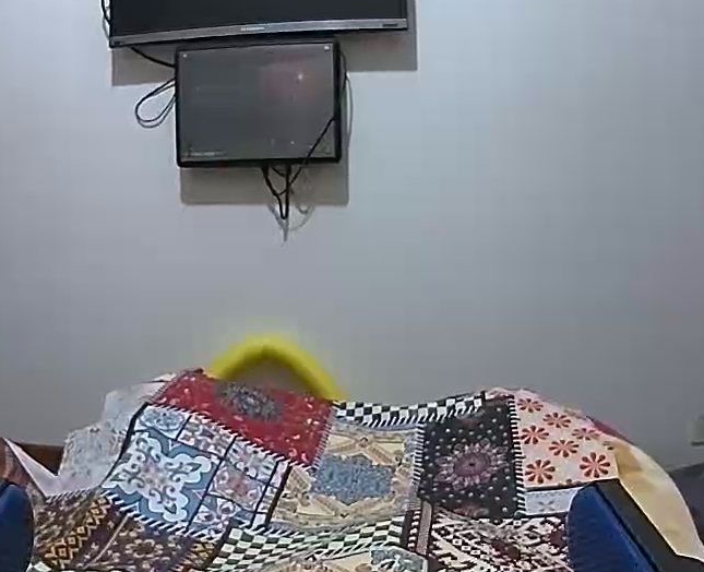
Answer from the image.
If I'm looking through this camera, how far away is pixel (x=239, y=543)? (Unit: feet)
Roughly 2.3 feet.

how far pixel (x=167, y=365) from pixel (x=237, y=255)
(Unit: feet)
That's roughly 1.2 feet.

Where along the depth axis is pixel (x=224, y=166), counting from the camera? (Unit: feet)
Looks like 5.2 feet.

Find the depth of pixel (x=424, y=253). (Unit: feet)
The camera is 5.4 feet from pixel (x=424, y=253).

What is the depth value of pixel (x=343, y=288)? (Unit: feet)
5.5 feet.

From this vantage point, how far off is pixel (x=408, y=46)? (Unit: feet)
5.1 feet from the camera.

